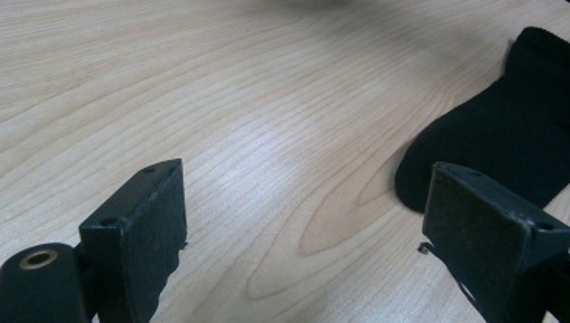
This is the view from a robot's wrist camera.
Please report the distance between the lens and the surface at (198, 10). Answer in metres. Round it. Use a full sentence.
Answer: In this image, the depth of the surface at (198, 10) is roughly 0.23 m.
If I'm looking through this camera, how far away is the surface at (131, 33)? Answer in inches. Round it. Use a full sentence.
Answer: The surface at (131, 33) sits 8 in from the camera.
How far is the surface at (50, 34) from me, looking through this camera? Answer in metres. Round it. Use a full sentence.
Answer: Seen from the camera, the surface at (50, 34) lies at a depth of 0.18 m.
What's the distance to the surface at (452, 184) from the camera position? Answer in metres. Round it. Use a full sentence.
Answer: The estimated depth of the surface at (452, 184) from the camera is 0.09 m.
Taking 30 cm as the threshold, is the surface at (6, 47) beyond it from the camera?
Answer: Nope.
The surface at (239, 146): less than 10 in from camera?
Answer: Yep.
